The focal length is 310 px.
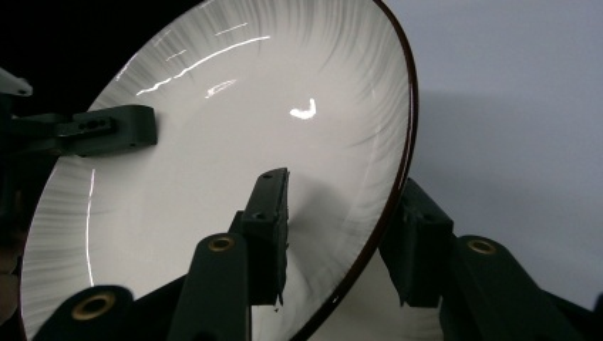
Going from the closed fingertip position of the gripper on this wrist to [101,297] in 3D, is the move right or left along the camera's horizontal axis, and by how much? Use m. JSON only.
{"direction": "left", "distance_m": 0.046}

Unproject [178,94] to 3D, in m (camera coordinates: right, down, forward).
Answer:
(-0.075, -0.047, 0.189)

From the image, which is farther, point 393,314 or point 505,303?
point 393,314

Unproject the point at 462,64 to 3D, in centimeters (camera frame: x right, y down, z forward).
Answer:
(12.0, -7.9, 22.8)

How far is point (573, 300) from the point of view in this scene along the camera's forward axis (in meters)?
0.127

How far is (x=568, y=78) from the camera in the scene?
18.3cm

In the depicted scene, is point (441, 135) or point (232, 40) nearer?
point (232, 40)

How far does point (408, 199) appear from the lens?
0.081 metres

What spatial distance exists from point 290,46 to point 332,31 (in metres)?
0.030

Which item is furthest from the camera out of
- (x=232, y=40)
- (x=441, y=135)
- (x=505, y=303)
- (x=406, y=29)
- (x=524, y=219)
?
(x=406, y=29)

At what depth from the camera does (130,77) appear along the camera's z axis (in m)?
0.200

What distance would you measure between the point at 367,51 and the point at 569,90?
0.472 ft

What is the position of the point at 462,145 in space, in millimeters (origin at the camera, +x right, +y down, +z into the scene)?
(100, -15, 190)

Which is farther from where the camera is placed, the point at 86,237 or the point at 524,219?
the point at 86,237

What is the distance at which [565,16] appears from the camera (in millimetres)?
210

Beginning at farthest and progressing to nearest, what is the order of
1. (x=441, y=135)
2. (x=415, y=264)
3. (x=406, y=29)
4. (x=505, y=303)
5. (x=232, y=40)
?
1. (x=406, y=29)
2. (x=441, y=135)
3. (x=232, y=40)
4. (x=415, y=264)
5. (x=505, y=303)

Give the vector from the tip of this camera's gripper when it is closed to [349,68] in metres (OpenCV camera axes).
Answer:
(0.012, -0.050, 0.020)

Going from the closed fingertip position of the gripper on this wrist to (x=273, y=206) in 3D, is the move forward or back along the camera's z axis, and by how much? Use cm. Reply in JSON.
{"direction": "back", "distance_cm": 3.2}

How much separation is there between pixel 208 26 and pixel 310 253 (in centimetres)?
15.1

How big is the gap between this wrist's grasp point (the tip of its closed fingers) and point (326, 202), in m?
0.008

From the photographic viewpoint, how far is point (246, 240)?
0.072 metres

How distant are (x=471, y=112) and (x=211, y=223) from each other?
175 millimetres

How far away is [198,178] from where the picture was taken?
16.9 centimetres

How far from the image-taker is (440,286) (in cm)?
7.2

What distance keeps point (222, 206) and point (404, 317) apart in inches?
4.14

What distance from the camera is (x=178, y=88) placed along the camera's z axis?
0.624ft

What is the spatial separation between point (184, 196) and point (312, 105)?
8.6 cm
